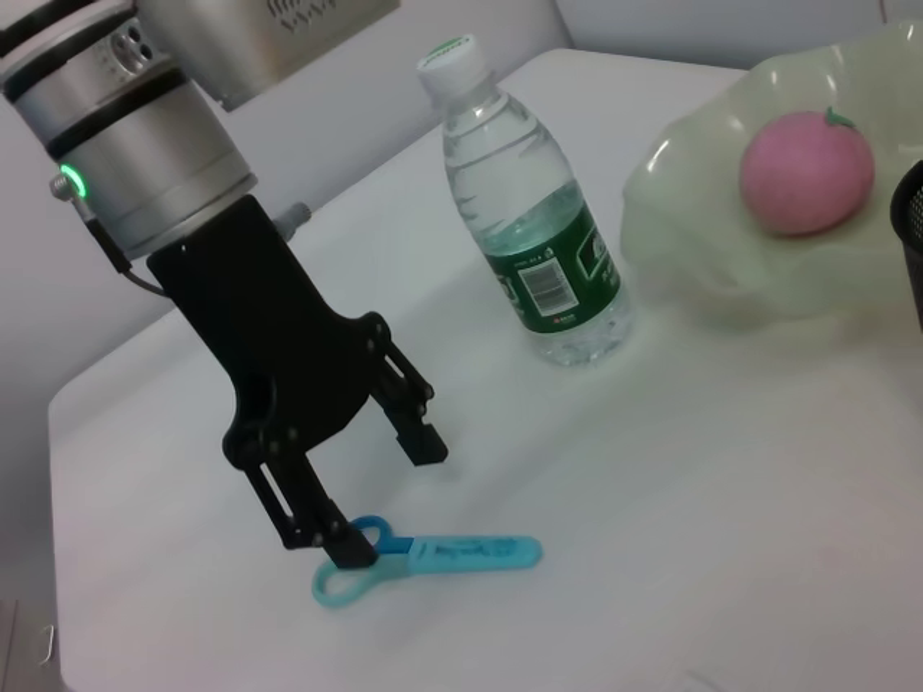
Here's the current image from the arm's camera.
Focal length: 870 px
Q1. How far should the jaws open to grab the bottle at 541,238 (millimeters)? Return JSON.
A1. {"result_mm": 58}

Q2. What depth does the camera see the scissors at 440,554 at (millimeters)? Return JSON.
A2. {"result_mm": 405}

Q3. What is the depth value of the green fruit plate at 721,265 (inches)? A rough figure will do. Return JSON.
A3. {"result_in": 19}

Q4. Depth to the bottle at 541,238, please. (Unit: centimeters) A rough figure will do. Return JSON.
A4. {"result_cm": 43}

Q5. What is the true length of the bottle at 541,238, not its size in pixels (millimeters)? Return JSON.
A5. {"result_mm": 179}

